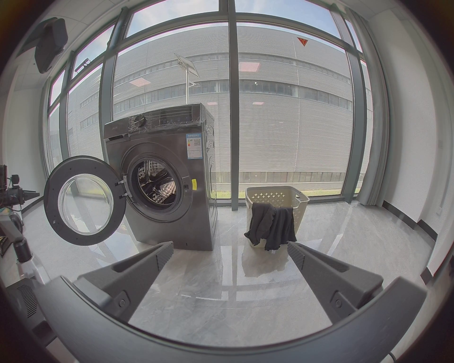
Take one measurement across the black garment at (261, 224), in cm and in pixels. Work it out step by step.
True span ≈ 10.9 cm
Edge pixels: (250, 221), (270, 227)
Span in pixels = √((270 - 250)² + (227 - 221)²) = 21 px
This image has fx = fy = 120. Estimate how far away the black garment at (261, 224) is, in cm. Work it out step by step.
Depth = focal length · true span / span in pixels = 120 · 10.9 / 21 = 62.3 cm
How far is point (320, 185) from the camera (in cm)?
126.1
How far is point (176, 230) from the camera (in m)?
0.665
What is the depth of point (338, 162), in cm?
115.0
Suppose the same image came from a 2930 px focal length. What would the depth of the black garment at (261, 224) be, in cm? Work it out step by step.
Depth = focal length · true span / span in pixels = 2930 · 10.9 / 21 = 1520.8 cm
